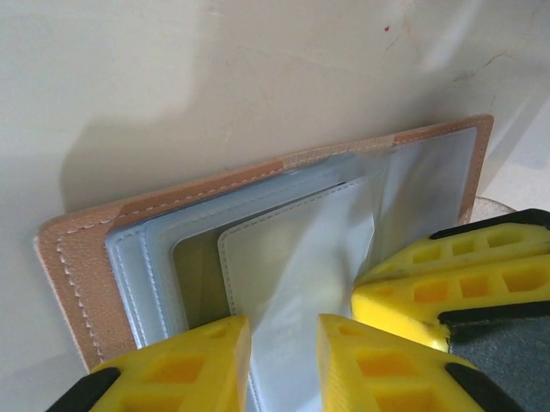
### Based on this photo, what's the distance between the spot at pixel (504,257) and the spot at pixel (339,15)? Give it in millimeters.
86 millimeters

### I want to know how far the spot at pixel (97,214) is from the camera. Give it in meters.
0.069 meters

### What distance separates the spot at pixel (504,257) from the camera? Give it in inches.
4.0 inches

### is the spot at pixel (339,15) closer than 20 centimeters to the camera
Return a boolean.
true

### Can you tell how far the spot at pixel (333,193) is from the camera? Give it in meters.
0.104 meters

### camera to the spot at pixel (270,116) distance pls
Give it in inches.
3.4 inches

